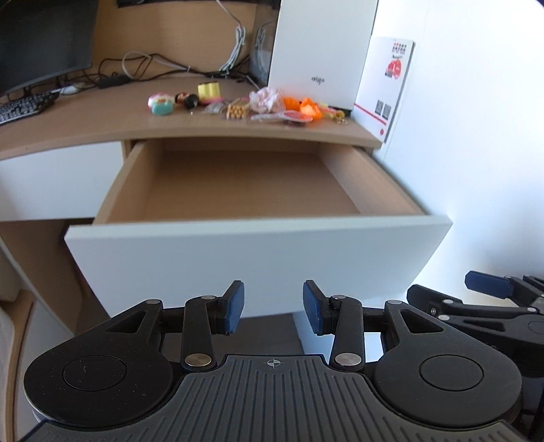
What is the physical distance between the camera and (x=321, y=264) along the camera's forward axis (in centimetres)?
27.8

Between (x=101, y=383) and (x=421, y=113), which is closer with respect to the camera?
(x=101, y=383)

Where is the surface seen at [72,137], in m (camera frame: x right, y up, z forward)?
(-0.341, 0.143, 0.308)

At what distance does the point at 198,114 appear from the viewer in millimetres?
412

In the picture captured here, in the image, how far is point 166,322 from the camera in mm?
85

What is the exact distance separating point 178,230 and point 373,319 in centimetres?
17.9

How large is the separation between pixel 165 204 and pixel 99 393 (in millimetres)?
399

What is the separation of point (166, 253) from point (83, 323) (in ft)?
3.34

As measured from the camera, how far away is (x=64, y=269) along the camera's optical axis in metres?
0.75

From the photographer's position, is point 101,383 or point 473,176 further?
point 473,176

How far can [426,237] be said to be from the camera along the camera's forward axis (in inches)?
11.86

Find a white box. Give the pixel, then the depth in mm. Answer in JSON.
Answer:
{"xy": [316, 51], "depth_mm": 435}

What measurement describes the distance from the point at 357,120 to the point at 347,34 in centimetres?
20.4

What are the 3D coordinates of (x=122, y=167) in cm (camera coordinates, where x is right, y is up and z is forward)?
(-21.4, 7.8, 30.5)

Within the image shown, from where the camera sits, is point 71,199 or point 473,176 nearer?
point 473,176

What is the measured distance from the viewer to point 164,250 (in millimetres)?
218

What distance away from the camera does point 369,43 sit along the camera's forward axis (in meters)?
0.43

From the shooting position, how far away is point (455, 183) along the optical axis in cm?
29.2
